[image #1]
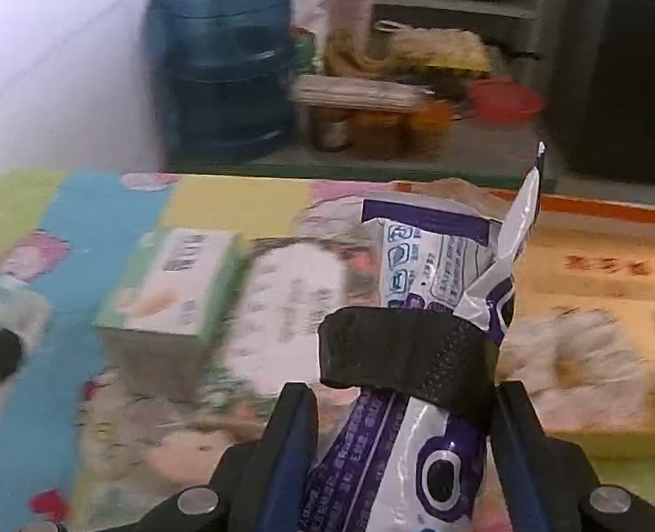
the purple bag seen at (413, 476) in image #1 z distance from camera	9 cm
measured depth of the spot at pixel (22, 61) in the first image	57 cm
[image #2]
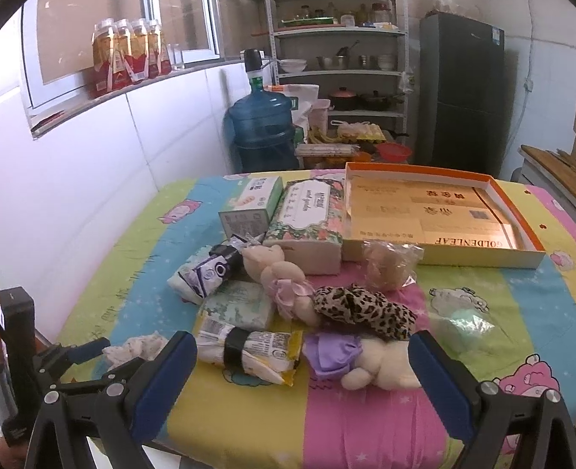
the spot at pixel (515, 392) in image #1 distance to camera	10 cm
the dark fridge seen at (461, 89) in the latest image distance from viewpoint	137 cm
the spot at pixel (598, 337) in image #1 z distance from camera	31 cm
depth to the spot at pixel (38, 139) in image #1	64 cm
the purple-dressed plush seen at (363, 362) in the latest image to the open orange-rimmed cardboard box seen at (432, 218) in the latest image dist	26 cm
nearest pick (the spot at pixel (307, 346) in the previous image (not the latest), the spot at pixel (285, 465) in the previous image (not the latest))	The spot at pixel (285, 465) in the previous image (not the latest)
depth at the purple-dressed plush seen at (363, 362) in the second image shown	18 cm
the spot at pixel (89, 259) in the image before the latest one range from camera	43 cm
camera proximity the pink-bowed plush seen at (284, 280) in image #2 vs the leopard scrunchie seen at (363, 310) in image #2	The leopard scrunchie
